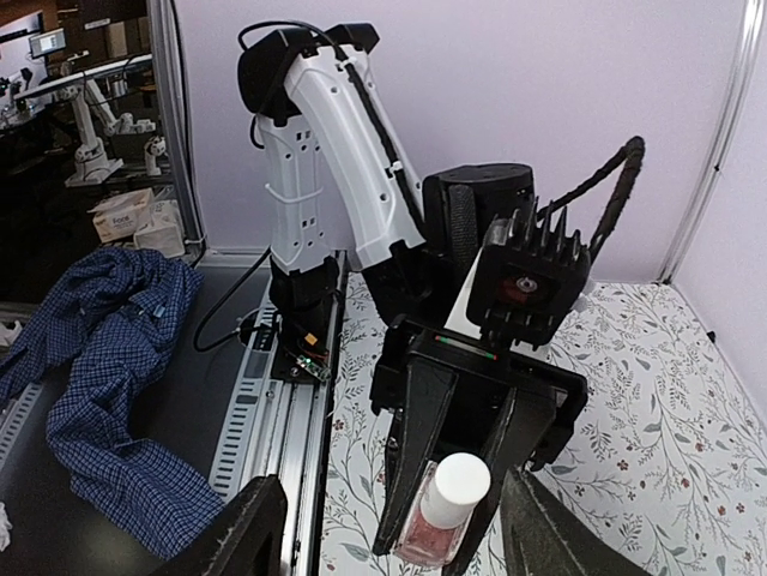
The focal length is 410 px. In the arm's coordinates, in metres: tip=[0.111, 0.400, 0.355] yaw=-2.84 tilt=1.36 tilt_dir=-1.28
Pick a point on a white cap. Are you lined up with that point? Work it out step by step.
White cap: at (459, 485)
Going straight down, the gripper lands at: (384, 544)
Gap right in the image ~ 0.019 m
Gap up in the image ~ 0.004 m
Image right, in the arm's axes = (cos(yaw), sin(yaw)) = (cos(-2.84), sin(-2.84)) = (-0.955, -0.297)
Image up, in the arm's axes = (-sin(yaw), cos(yaw)) = (0.297, -0.955)
Move = gap right * image right + gap up * image up = 0.019 * (-0.955, -0.297) + 0.004 * (0.297, -0.955) = (-0.017, -0.009) m
Goal = tip + move = (0.111, 0.400) + (-0.017, -0.009) = (0.094, 0.391) m
Length of the move = sqrt((-0.017)**2 + (-0.009)**2) = 0.019 m
Lined up (within 0.02 m)? 0.019 < 0.02, so yes
